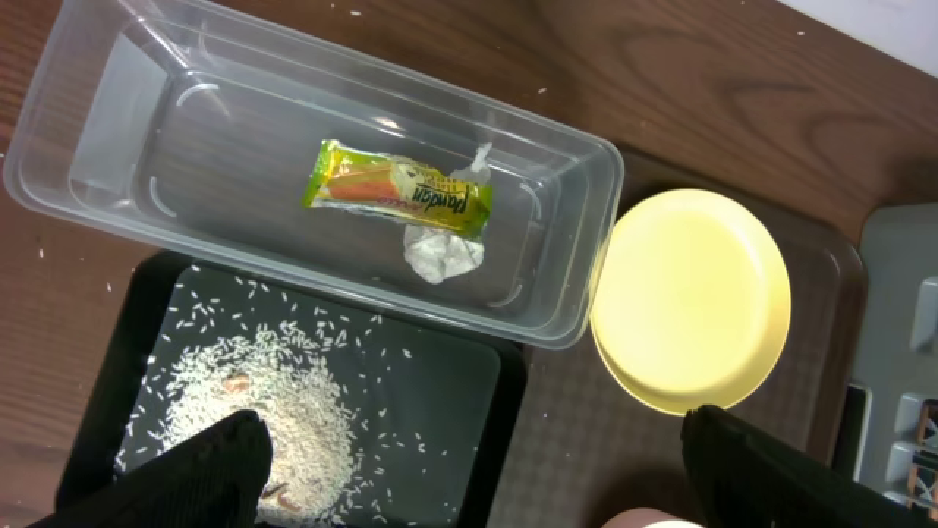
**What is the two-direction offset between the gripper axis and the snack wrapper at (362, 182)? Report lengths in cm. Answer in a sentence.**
Shift 7.8 centimeters to the left and 2.4 centimeters down.

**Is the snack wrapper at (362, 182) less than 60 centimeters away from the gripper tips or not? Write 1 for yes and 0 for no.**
1

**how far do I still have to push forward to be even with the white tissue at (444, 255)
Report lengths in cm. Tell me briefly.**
About 24.0 centimeters.

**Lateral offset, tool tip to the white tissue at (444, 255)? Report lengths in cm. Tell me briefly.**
Something like 1.9 centimeters to the left.

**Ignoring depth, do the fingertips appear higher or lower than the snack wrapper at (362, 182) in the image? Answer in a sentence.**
In the image, the fingertips appear lower than the snack wrapper at (362, 182).

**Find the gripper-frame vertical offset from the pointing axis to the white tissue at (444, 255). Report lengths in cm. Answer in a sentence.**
The gripper's vertical error to the white tissue at (444, 255), expressed in its own frame, is 7.3 centimeters down.

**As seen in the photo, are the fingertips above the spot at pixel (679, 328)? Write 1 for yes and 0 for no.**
0.

